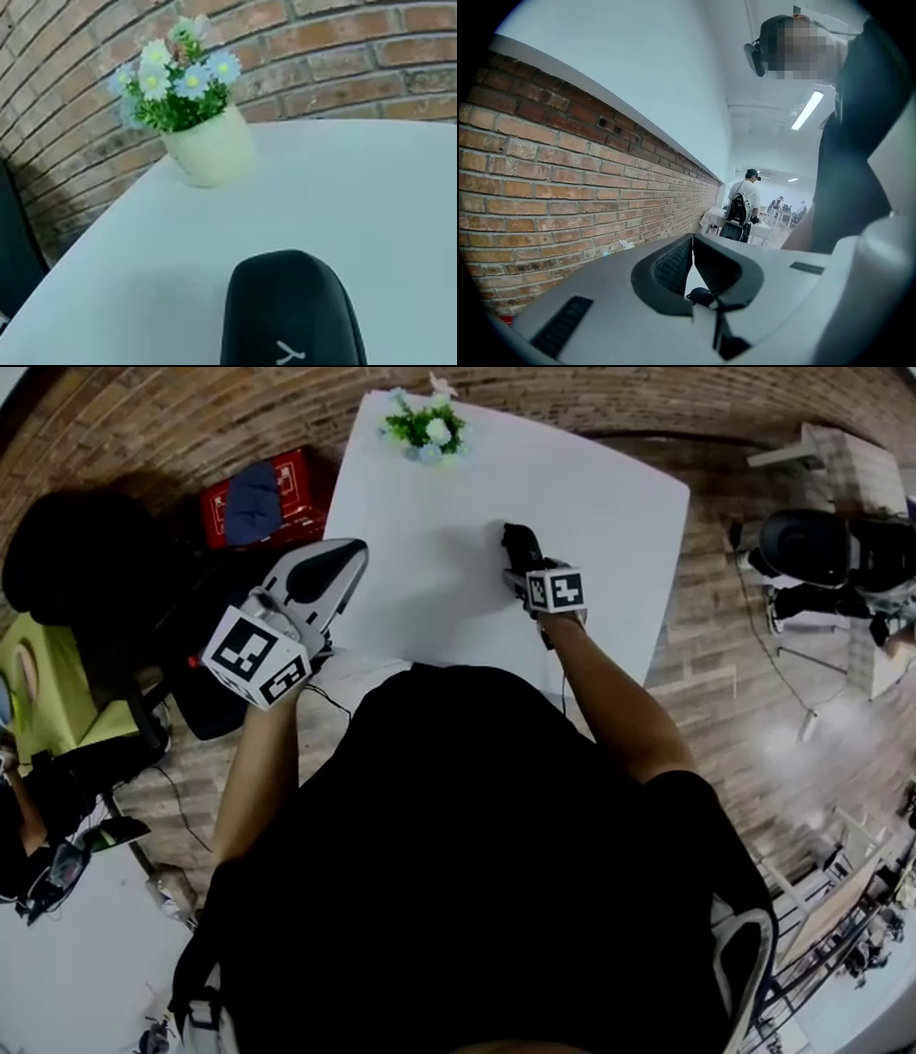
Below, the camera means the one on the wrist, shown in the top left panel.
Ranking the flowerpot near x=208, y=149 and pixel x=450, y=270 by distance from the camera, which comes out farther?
the flowerpot near x=208, y=149
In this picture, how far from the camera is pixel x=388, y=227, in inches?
around 7 inches
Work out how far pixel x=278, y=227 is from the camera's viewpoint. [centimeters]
around 24 centimeters
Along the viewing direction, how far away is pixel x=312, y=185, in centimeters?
around 27 centimeters
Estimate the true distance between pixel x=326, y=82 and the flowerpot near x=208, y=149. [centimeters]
around 31 centimeters
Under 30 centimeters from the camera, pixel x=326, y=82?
nope
